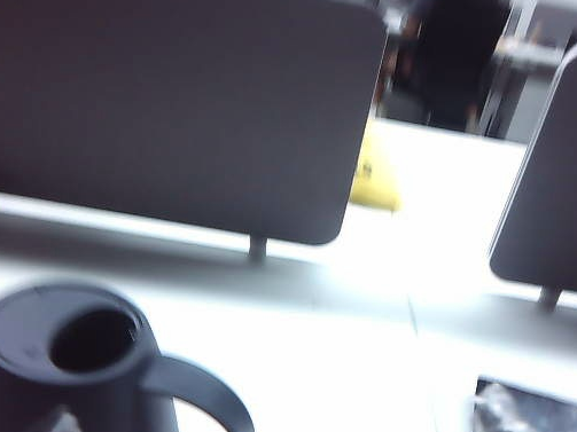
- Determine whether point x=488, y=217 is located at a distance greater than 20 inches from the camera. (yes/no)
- yes
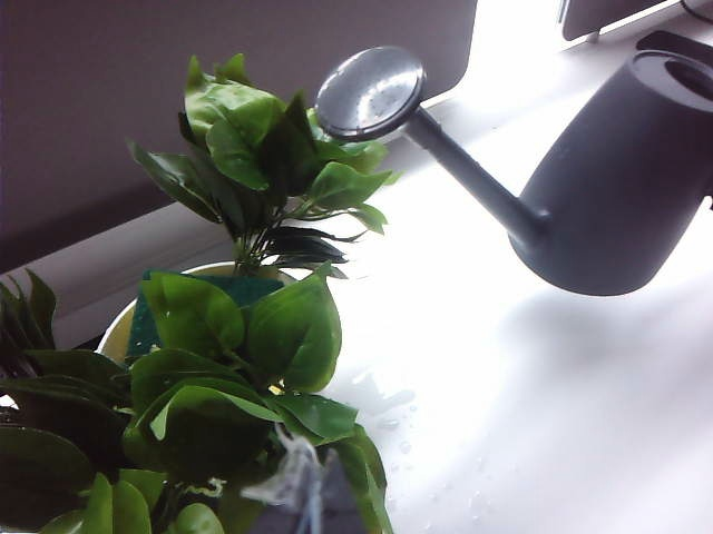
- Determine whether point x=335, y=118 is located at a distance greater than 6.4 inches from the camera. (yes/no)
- yes
